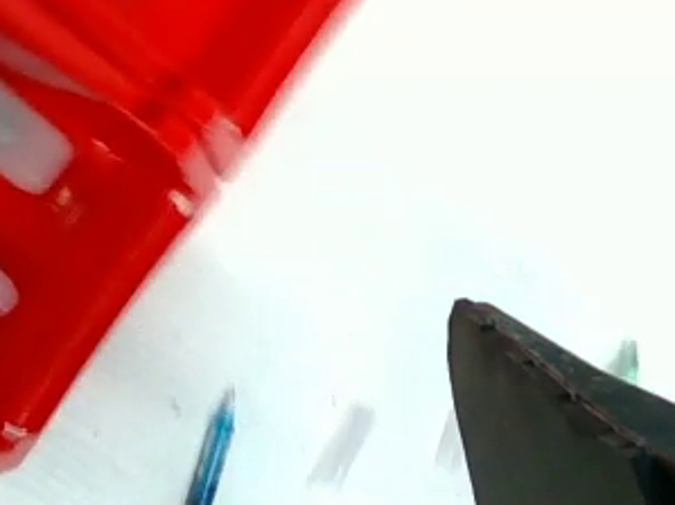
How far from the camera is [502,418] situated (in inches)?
4.79

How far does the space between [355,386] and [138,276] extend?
147 millimetres

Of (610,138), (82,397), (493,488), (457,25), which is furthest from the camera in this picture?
(610,138)

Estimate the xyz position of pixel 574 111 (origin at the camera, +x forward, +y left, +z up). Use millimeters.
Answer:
(444, -114, 69)

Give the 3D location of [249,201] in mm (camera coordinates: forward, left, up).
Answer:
(353, 36, 20)

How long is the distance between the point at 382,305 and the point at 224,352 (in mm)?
80

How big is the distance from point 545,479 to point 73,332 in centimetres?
20.5

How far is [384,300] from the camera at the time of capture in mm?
404

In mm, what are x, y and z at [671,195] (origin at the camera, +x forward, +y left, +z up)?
(501, -180, 32)

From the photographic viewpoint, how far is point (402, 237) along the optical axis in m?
0.402

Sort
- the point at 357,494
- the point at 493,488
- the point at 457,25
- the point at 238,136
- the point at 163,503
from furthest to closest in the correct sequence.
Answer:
the point at 357,494 > the point at 457,25 > the point at 163,503 > the point at 238,136 > the point at 493,488

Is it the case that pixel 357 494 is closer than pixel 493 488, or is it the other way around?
pixel 493 488

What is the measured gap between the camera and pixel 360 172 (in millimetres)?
381

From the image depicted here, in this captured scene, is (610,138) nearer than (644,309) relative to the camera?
Yes

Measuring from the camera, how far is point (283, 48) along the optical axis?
11.75 inches

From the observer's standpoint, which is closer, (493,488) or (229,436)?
(493,488)

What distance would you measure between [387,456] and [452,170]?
138 millimetres

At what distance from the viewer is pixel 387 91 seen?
37.9 centimetres

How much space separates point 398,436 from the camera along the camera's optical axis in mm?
428

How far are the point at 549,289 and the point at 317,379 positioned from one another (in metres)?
0.140

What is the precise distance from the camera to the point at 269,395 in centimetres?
38.1

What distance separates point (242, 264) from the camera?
358 millimetres

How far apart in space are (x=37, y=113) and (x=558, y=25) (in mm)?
254
